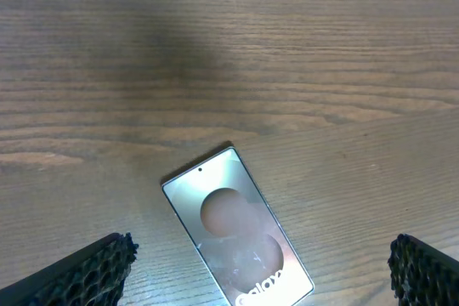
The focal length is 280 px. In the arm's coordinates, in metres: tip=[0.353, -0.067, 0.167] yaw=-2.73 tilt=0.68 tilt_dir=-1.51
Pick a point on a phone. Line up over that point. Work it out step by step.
Phone: at (221, 207)
Going straight down, the gripper lands at: (210, 220)
Error right in the image ≈ 0.009 m
Error up in the image ≈ 0.011 m
Image right, in the arm's axes = (cos(yaw), sin(yaw)) = (cos(-2.73), sin(-2.73)) = (-0.916, -0.400)
Image up, in the arm's axes = (-sin(yaw), cos(yaw)) = (0.400, -0.916)
Move = error right · image right + error up · image up = 0.009 · (-0.916, -0.400) + 0.011 · (0.400, -0.916) = (-0.004, -0.014) m
Target = tip + move = (0.353, -0.067) + (-0.004, -0.014) = (0.349, -0.081) m
Length of the move = √((-0.004)² + (-0.014)²) = 0.015 m
Already lined up (within 0.02 m)? 0.015 < 0.02, so yes
